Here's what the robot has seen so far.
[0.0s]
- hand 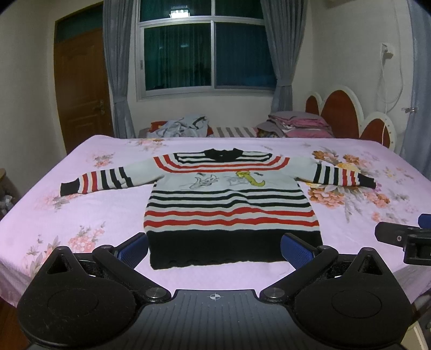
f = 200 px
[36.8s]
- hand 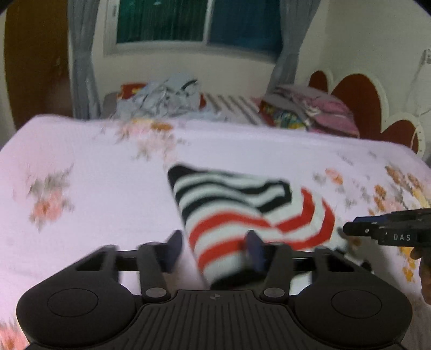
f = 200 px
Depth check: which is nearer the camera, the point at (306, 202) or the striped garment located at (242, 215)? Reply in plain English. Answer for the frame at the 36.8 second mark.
Comparing how far the point at (306, 202) and the striped garment located at (242, 215) are from the camera, the nearer is the striped garment located at (242, 215).
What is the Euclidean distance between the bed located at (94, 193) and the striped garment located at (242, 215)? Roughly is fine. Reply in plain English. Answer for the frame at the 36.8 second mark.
Measured in 3D, the distance from the bed located at (94, 193) to the striped garment located at (242, 215) is 0.2 metres.
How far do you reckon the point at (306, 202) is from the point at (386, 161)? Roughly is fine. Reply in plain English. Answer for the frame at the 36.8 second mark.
The distance of the point at (306, 202) from the point at (386, 161) is about 0.6 metres.
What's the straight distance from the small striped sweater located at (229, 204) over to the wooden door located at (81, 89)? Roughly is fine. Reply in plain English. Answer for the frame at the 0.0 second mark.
The 3D distance between the small striped sweater located at (229, 204) and the wooden door located at (81, 89) comes to 2.5 metres.
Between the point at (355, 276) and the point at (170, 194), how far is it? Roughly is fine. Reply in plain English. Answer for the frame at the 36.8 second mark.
distance from the point at (170, 194) to the point at (355, 276) is roughly 0.3 metres
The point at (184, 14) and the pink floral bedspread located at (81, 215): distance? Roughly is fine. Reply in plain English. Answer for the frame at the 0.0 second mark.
Taking depth into account, the point at (184, 14) and the pink floral bedspread located at (81, 215) are 2.4 metres apart.
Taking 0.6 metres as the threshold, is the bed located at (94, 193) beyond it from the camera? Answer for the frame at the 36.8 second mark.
nope
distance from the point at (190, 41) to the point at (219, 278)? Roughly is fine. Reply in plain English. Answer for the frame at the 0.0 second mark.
Measured in 3D, the distance from the point at (190, 41) to the point at (219, 278) is 2.4 metres.
